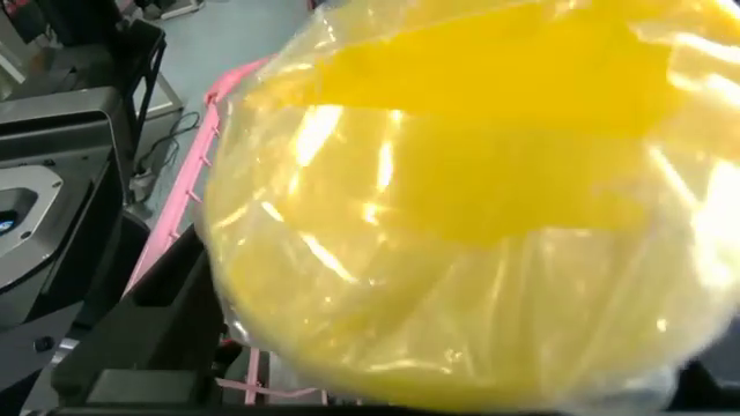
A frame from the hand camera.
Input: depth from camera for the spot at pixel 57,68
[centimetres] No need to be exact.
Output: 47
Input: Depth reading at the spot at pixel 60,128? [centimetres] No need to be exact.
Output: 40
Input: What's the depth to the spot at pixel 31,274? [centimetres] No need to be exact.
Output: 28
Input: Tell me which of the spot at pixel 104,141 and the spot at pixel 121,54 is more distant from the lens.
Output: spot at pixel 121,54
